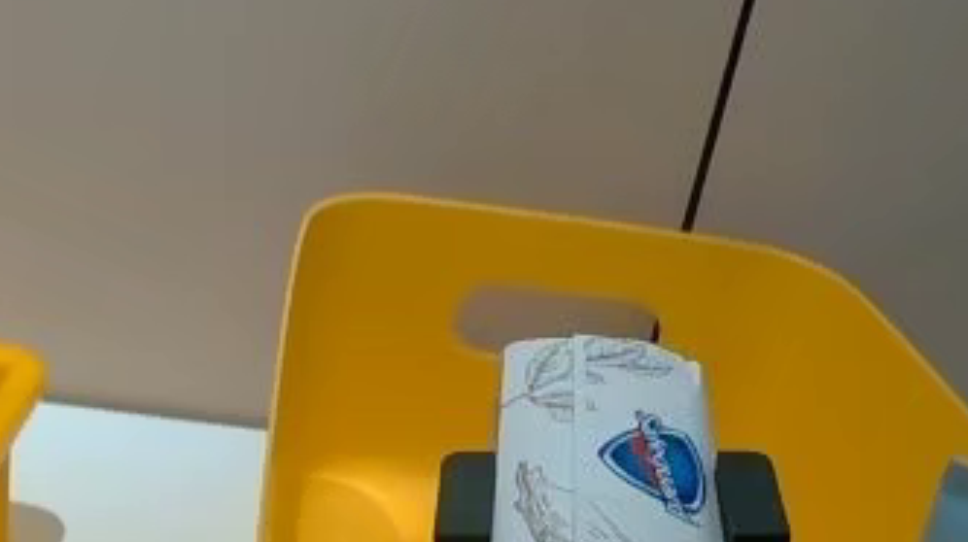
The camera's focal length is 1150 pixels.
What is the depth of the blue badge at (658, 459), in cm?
16.3
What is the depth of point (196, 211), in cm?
42.9
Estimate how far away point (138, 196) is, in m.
0.424
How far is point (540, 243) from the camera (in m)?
0.422
